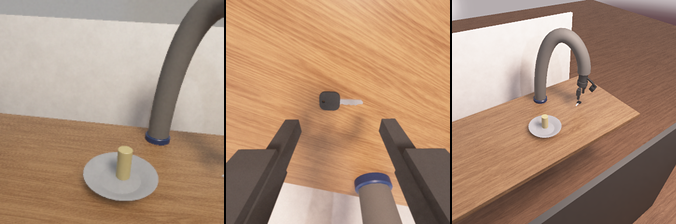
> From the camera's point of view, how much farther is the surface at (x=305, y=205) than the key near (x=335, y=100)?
25.2 centimeters
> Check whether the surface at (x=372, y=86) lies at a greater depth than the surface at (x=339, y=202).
No
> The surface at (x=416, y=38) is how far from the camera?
11.3 centimeters
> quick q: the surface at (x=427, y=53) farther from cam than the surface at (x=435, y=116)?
No
